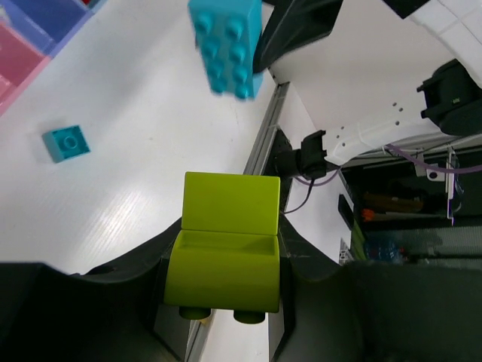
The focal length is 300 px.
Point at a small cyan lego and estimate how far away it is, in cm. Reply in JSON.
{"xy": [65, 142], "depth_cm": 30.6}
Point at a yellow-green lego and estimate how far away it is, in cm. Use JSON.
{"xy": [225, 253], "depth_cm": 8.3}
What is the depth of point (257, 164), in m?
0.635
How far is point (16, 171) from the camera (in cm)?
28.1
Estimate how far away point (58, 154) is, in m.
0.300
